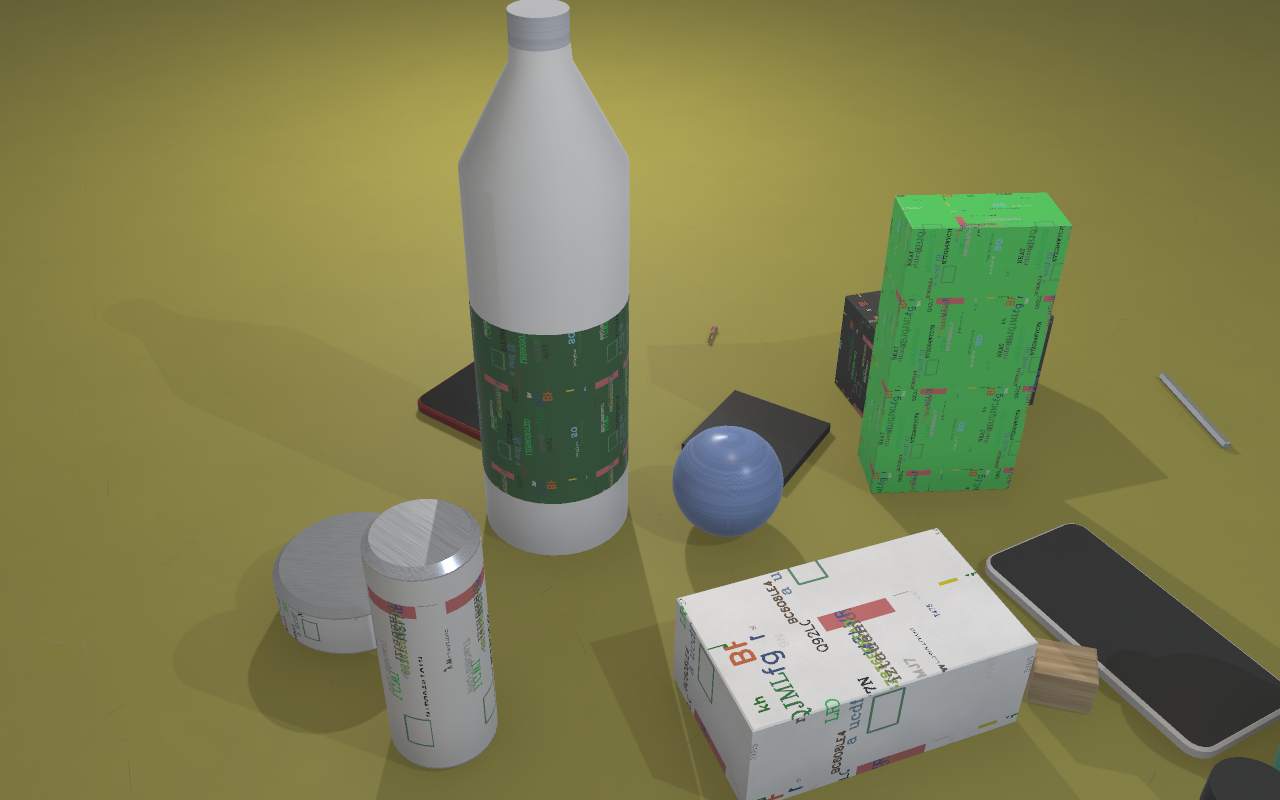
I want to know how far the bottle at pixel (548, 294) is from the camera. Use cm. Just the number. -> 60.8
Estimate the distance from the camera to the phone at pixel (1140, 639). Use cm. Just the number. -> 65.0
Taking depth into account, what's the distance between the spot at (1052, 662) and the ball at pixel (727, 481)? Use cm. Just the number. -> 19.7
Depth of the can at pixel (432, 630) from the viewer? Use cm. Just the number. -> 52.7
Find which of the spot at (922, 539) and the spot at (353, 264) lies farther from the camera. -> spot at (353, 264)
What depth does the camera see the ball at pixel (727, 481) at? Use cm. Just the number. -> 68.5
